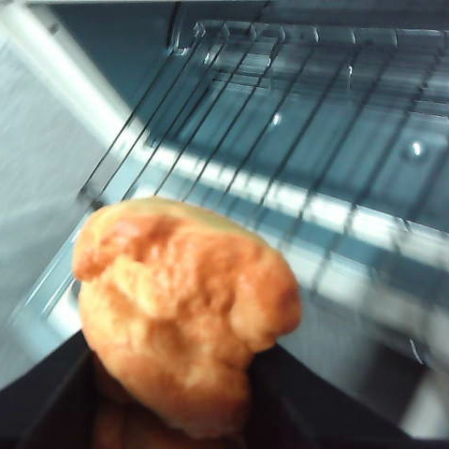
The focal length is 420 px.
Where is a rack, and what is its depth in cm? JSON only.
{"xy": [309, 141], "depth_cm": 29.6}
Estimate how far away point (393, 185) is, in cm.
25.0
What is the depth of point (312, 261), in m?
0.276
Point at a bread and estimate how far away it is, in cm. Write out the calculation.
Pixel: (182, 326)
Endpoints: (74, 249), (254, 353)
Apparent size = √((254 - 74)² + (353 - 249)²) = 208 px
Real size ≈ 4.4 cm
Depth = focal length · real size / apparent size = 420 · 4.4 / 208 = 8.9 cm
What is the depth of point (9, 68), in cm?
66.3
